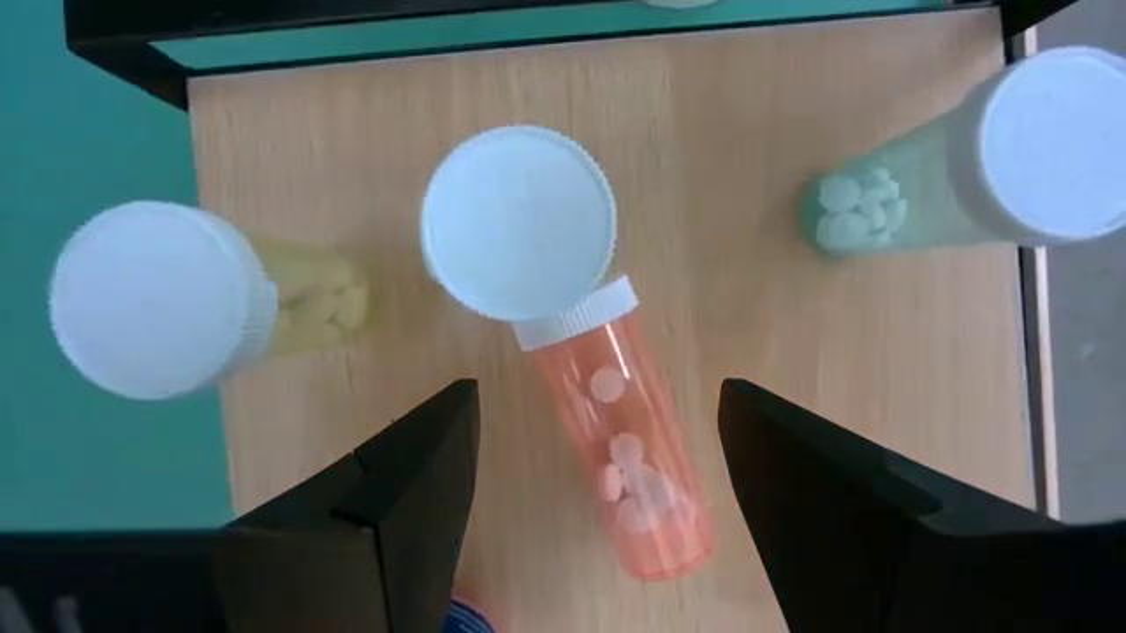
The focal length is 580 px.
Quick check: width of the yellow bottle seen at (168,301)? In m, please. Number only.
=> 0.023
